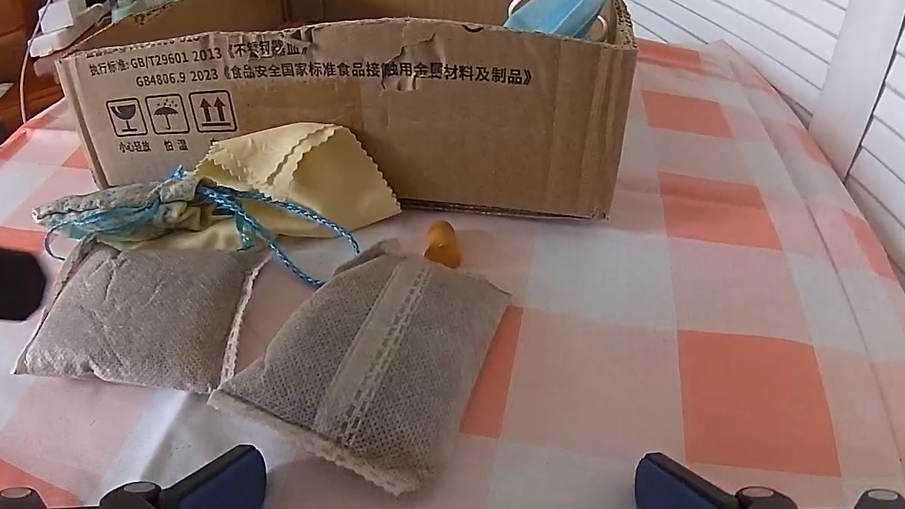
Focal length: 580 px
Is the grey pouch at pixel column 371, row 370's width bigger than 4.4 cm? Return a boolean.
true
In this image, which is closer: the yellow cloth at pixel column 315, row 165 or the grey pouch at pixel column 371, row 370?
grey pouch
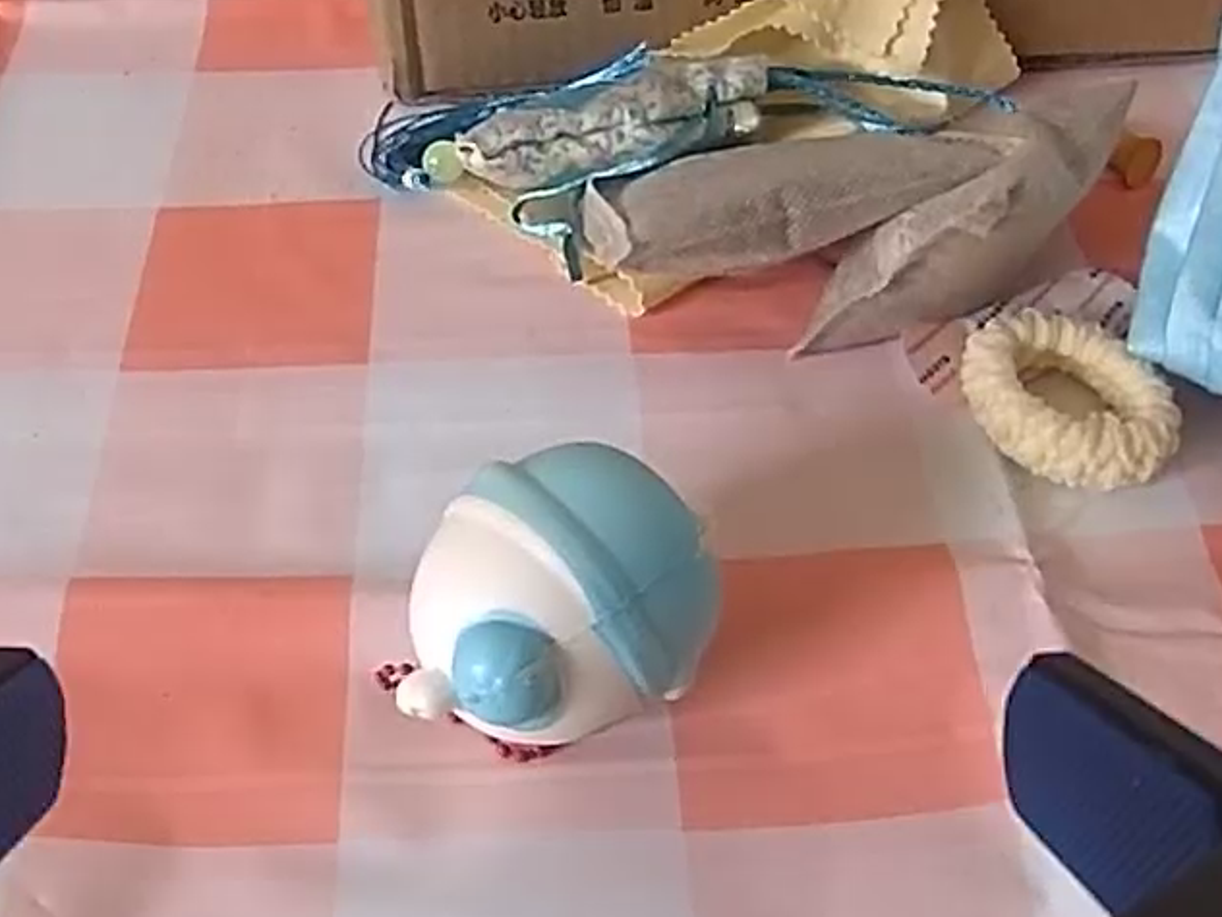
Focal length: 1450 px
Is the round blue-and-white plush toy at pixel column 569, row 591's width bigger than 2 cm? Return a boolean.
true
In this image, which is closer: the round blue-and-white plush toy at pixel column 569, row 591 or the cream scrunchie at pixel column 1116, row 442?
round blue-and-white plush toy
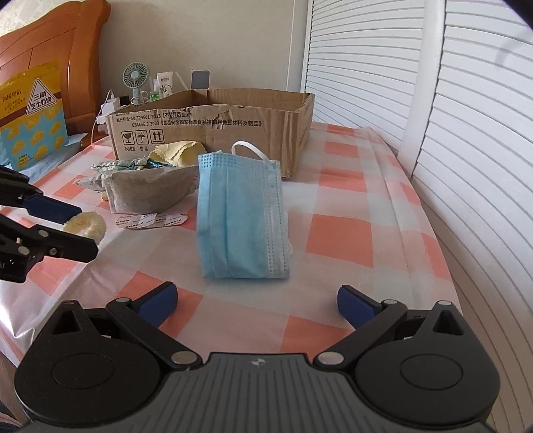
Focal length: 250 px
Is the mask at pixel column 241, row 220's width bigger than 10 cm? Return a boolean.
false
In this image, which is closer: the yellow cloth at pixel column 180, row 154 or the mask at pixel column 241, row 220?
mask
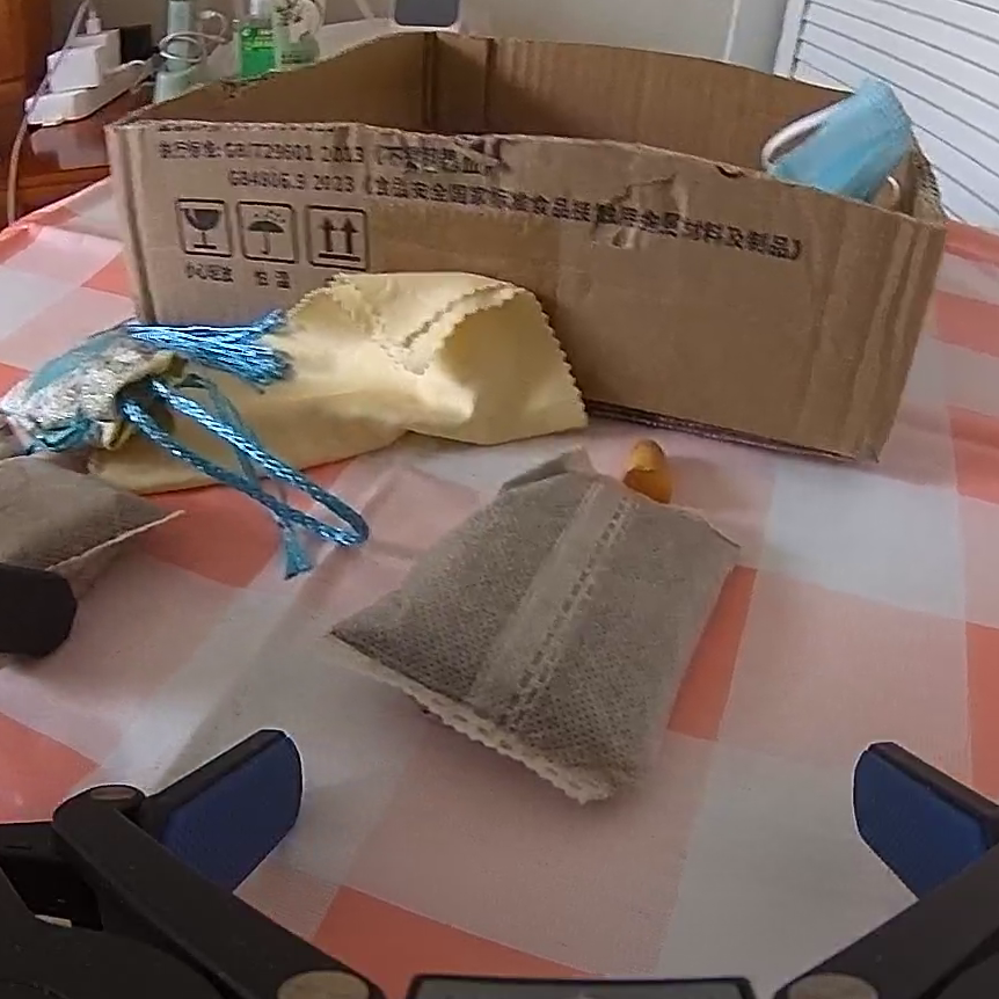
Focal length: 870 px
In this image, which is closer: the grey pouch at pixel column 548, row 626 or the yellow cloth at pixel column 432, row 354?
grey pouch
